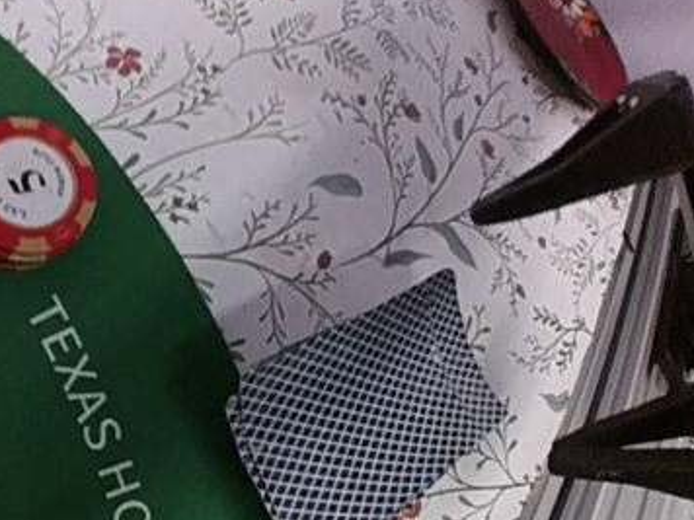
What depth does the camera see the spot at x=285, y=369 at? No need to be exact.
7 in.

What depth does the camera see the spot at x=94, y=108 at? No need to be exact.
8 in.

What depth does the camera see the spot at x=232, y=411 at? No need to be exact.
7 in.

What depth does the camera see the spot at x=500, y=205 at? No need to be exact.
8 in.

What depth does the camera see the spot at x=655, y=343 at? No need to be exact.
16 in.

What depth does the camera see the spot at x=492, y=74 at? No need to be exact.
15 in.

